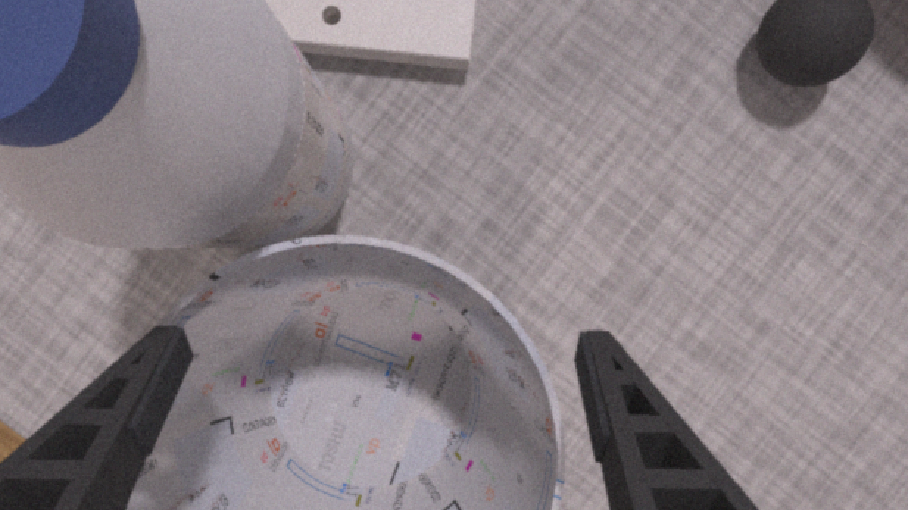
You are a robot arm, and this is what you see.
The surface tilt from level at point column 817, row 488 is 0°.
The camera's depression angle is 88°.
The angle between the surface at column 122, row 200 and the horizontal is 59°.
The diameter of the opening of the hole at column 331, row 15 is 0.6 cm.
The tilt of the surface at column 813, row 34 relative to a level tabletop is 35°.
